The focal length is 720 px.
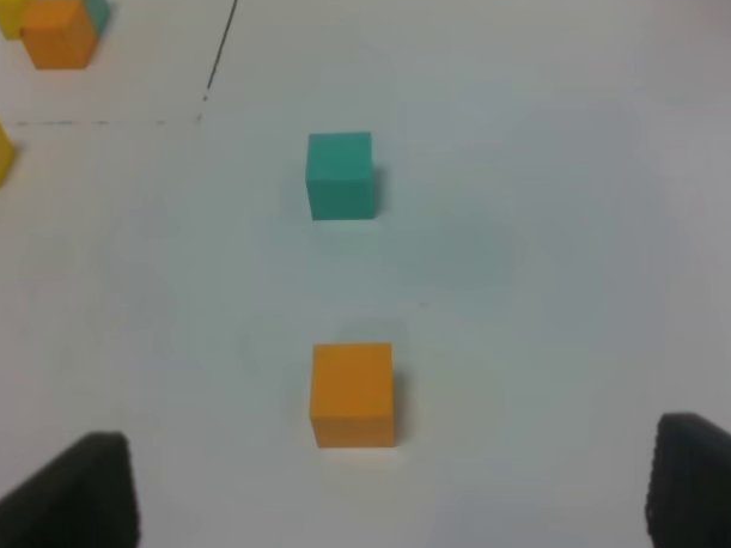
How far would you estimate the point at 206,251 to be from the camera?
18.12 inches

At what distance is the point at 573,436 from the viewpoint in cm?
37.0

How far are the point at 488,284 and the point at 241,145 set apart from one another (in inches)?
8.34

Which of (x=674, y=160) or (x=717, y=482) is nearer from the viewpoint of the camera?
(x=717, y=482)

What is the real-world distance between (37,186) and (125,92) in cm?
11.0

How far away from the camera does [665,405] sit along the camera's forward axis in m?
0.38

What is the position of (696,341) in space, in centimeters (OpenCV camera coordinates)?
(18.2, 3.7, 40.3)

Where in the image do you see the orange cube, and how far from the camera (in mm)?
(353, 393), 349 mm

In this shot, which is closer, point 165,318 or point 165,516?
point 165,516

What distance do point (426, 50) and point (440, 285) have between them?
0.786 ft

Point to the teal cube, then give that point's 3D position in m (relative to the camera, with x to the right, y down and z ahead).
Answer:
(341, 175), at (-0.015, -0.061, 0.442)

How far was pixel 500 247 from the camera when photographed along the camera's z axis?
452 millimetres

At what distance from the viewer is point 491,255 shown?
0.45 meters

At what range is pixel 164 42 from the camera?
61.0 cm

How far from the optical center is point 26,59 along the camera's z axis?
1.979 feet

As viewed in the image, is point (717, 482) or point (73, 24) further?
point (73, 24)

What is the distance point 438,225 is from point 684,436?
0.36 m

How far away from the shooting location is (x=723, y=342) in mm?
401

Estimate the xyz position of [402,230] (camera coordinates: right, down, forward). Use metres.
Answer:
(0.024, -0.028, 0.464)
